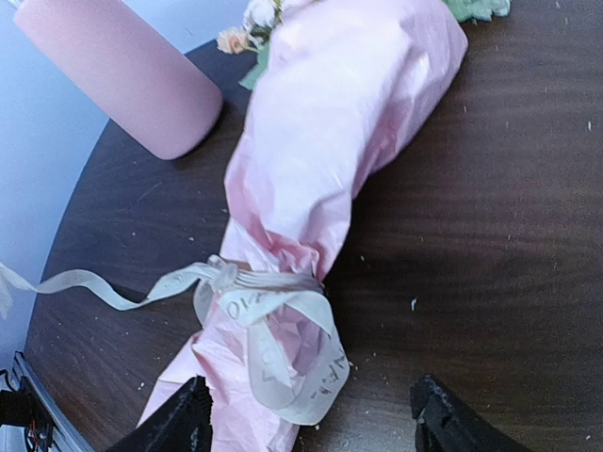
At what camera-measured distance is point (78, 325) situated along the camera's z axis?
36.2 cm

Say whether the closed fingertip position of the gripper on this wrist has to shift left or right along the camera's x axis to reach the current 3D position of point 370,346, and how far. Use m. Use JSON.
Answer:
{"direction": "right", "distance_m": 0.040}

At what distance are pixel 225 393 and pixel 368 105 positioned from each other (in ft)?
0.61

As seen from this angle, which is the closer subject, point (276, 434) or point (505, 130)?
point (276, 434)

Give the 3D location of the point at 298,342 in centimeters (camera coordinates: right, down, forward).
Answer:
(-0.4, 6.6, 17.1)

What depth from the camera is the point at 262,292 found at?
173mm

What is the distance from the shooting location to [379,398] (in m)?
0.17

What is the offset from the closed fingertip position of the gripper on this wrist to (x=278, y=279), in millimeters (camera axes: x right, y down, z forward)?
(-17, -24, 86)

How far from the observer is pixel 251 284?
178 mm

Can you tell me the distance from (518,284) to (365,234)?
0.368ft

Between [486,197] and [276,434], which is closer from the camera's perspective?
[276,434]

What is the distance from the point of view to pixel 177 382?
0.592 ft

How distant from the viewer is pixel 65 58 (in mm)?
229

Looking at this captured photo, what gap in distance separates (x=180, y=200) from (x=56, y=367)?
354mm

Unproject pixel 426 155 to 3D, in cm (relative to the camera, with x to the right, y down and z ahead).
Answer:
(9.2, -5.2, 22.9)

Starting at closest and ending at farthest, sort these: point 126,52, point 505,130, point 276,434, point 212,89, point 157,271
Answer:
point 276,434, point 505,130, point 126,52, point 157,271, point 212,89

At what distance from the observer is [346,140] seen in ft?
0.53

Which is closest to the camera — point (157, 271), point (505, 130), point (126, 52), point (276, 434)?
point (276, 434)

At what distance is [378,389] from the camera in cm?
17.7

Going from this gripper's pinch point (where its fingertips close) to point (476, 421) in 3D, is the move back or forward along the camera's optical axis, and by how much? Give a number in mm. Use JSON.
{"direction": "back", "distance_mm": 33}

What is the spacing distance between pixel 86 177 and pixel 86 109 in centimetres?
22.5

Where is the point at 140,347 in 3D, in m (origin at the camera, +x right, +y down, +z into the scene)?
(-0.172, 0.128, 0.285)

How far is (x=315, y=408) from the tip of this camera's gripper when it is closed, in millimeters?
95

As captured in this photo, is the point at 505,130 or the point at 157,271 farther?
the point at 157,271

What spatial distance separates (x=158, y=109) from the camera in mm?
310

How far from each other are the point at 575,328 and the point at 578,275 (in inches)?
1.28

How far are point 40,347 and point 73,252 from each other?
0.642 ft
